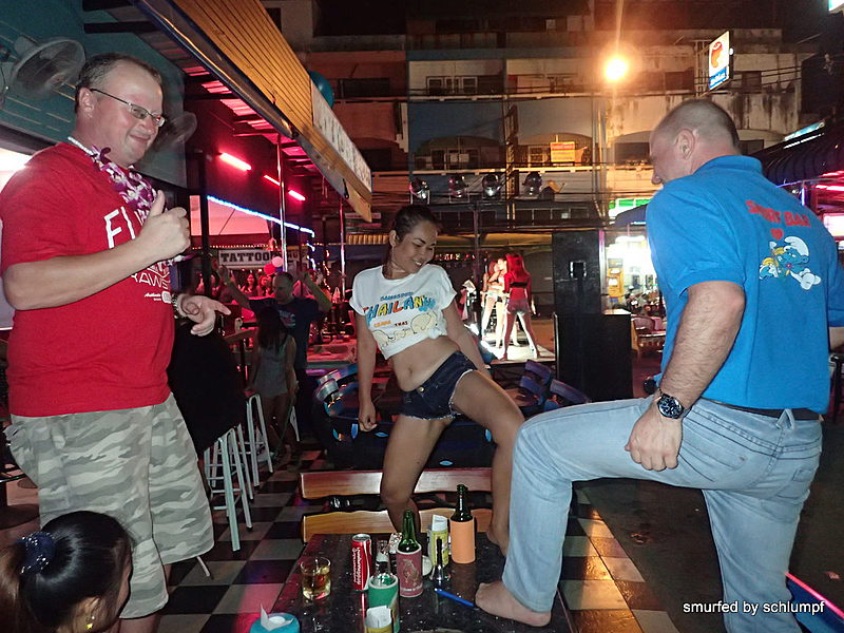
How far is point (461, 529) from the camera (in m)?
1.929
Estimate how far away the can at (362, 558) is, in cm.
179.9
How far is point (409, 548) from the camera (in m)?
1.725
